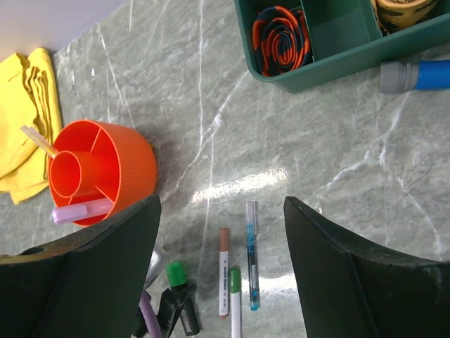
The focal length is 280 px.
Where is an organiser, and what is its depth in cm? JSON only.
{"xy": [354, 40], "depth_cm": 31.9}
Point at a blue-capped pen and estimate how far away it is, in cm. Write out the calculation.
Location: (250, 205)
Edges: (251, 201), (253, 310)
Size in pixels = √((253 - 251)² + (310 - 201)²) = 109 px
True size ≈ 14.1 cm
Distance from the camera = focal length × true size / size in pixels = 280 × 14.1 / 109 = 36.2 cm
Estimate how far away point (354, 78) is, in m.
0.319
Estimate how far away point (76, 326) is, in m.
0.074
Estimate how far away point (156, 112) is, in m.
0.450
